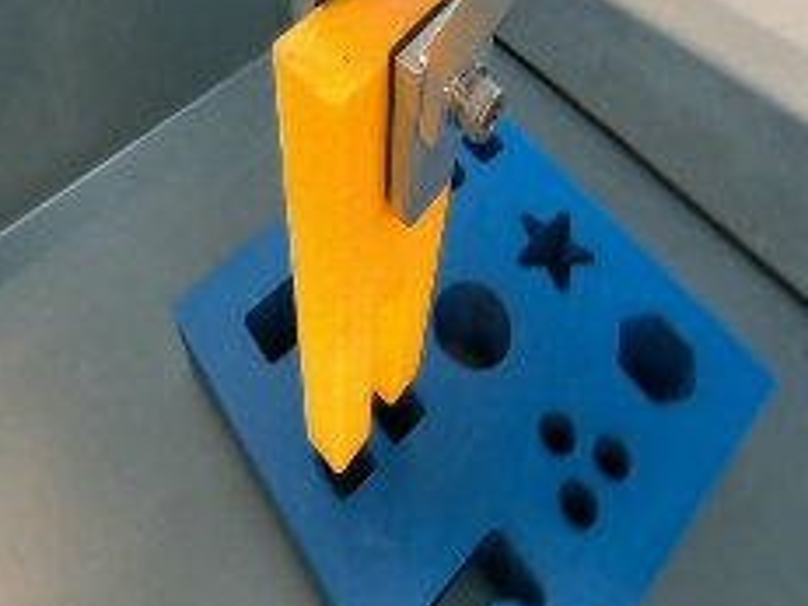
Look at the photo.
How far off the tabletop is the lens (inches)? 11.7
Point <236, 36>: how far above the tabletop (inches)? 0.8
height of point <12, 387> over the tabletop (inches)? 0.0
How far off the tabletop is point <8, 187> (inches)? 0.7
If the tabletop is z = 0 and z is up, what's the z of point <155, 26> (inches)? 2.0
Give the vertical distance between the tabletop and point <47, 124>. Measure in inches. 1.5
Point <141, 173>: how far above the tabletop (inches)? 0.0
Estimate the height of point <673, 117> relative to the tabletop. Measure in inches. 1.2
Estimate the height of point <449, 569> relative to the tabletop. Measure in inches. 1.9
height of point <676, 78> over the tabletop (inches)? 1.8
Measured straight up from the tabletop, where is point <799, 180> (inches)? 1.6
